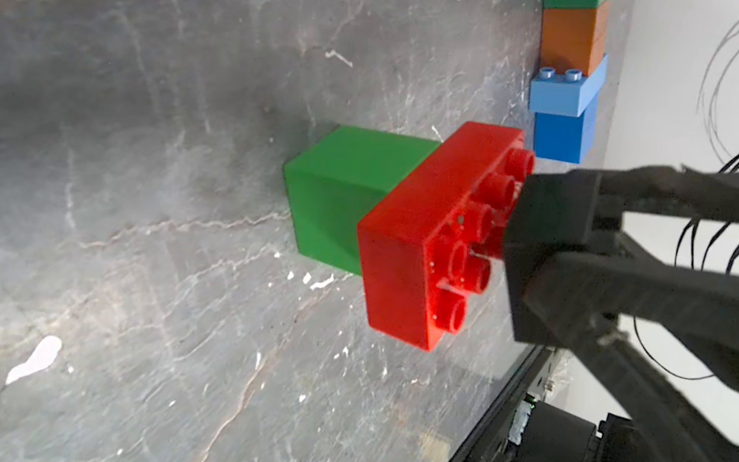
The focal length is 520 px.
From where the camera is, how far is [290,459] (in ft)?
0.647

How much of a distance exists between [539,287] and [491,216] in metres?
0.023

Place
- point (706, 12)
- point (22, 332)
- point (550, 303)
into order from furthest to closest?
1. point (706, 12)
2. point (550, 303)
3. point (22, 332)

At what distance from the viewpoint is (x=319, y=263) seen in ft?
0.606

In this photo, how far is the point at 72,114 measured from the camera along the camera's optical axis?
0.100 meters

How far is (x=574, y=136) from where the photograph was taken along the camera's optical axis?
352 millimetres

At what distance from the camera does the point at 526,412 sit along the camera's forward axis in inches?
17.87

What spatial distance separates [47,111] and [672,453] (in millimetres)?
147

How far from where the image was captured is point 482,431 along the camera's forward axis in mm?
416

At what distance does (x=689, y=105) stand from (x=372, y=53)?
57.5 cm

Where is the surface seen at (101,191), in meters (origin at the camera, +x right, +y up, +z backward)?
(-0.058, 0.008, -0.109)

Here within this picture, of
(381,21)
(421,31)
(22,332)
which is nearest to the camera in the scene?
(22,332)

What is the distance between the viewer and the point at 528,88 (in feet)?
1.101

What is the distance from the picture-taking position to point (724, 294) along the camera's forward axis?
4.08 inches

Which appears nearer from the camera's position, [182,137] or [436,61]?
[182,137]

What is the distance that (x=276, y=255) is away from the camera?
16.3cm

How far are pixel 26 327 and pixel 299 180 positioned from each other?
0.261ft

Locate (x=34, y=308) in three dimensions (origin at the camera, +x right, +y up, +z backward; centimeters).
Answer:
(-6.8, -1.5, -10.3)

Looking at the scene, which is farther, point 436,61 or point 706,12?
point 706,12

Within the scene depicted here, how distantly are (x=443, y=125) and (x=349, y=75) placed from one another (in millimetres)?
82

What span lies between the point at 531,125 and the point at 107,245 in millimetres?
306

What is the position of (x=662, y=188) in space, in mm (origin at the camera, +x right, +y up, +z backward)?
(74, 10, -136)
